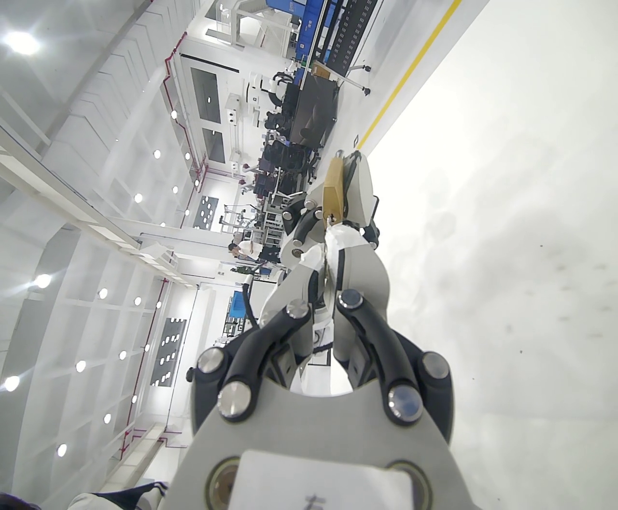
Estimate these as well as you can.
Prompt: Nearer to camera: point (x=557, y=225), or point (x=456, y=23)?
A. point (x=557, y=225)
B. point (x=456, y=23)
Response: A.

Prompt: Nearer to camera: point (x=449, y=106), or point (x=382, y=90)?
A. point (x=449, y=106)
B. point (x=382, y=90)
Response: A.

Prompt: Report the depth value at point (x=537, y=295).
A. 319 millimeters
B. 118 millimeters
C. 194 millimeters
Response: C.

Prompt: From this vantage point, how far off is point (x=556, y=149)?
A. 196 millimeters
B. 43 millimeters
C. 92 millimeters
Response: A.

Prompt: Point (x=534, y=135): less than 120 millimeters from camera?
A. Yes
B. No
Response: B.

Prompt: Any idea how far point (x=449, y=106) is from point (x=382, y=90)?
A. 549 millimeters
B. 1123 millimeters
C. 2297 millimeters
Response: C.

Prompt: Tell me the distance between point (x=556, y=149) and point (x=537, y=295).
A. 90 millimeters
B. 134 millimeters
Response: B.

